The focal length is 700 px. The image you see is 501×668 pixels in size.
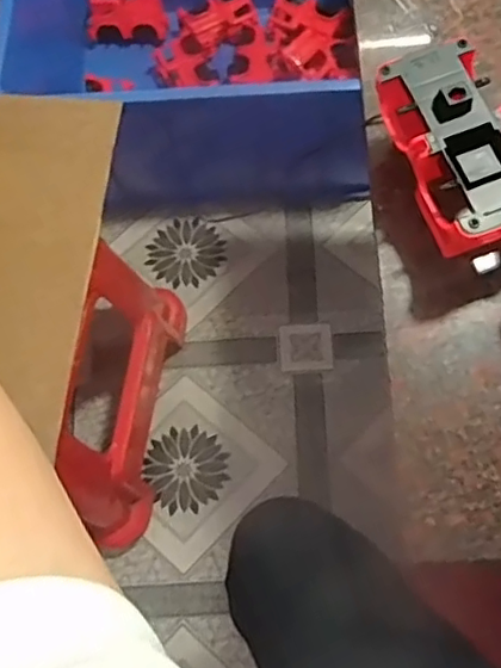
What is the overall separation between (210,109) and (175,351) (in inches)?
16.13

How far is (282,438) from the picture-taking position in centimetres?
119.8

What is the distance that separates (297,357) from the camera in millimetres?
1224

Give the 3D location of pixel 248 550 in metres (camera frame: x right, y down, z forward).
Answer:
(0.000, 0.194, 0.678)

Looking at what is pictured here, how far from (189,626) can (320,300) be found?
55.7 centimetres

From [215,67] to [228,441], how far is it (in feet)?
2.438

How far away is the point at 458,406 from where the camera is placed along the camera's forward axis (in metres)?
0.523

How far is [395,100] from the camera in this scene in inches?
19.81

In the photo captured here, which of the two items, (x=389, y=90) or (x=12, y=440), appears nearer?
(x=12, y=440)

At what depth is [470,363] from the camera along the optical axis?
52.9 cm

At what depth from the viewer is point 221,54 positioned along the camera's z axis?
1399mm

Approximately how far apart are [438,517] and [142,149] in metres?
0.829

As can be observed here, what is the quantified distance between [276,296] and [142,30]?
0.651m

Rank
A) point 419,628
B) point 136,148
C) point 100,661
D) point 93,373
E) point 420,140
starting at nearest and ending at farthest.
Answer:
point 100,661 < point 420,140 < point 419,628 < point 136,148 < point 93,373

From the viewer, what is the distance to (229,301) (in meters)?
1.262

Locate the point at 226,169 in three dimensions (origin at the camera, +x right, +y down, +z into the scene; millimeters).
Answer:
(-43, -298, 1232)

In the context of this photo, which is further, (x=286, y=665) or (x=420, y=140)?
(x=286, y=665)

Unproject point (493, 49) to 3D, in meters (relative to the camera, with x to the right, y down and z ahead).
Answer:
(0.221, -0.259, 0.600)

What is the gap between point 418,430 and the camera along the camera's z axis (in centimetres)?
51.9

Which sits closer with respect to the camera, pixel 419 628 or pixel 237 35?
pixel 419 628

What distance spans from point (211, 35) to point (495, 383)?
110.9 centimetres

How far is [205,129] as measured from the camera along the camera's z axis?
111.8 centimetres

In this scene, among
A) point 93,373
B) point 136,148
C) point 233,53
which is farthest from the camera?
point 233,53
